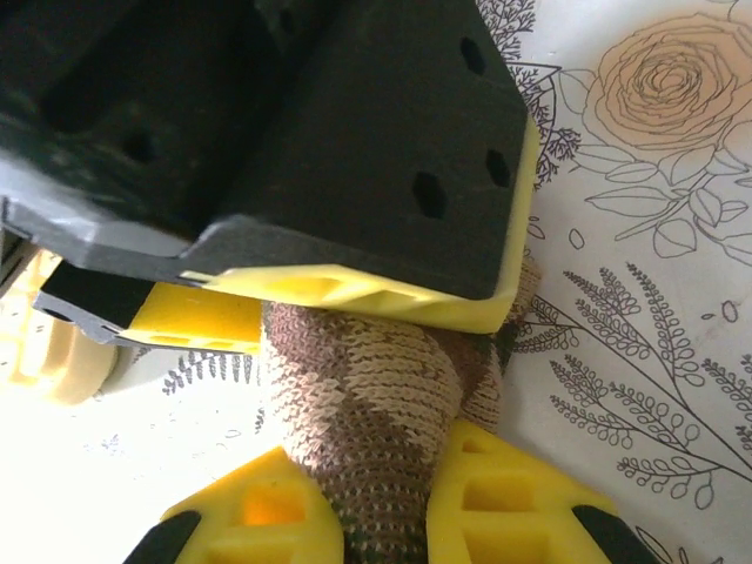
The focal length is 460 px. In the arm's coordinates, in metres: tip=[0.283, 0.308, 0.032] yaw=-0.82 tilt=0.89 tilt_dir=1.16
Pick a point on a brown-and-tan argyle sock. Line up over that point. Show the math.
Brown-and-tan argyle sock: at (364, 388)
Spot straight below the gripper: (428, 455)
Gap right in the image ≈ 0.010 m, ignoring height (the point only appears left of the landing spot because of the viewpoint)
Gap up in the image ≈ 0.010 m
Image right, in the arm's axes = (cos(yaw), sin(yaw)) = (cos(-0.82), sin(-0.82)) = (0.682, -0.731)
Image up, in the arm's axes = (-sin(yaw), cos(yaw)) = (0.731, 0.682)
Move = gap right × image right + gap up × image up = 0.010 × (0.682, -0.731) + 0.010 × (0.731, 0.682) = (0.014, 0.000) m
Goal = tip + move = (0.283, 0.308) + (0.014, 0.000) = (0.297, 0.308) m
Length of the move = √(0.014² + 0.000²) = 0.014 m
Lined up before the move (within 0.02 m)? 0.014 < 0.02, so yes
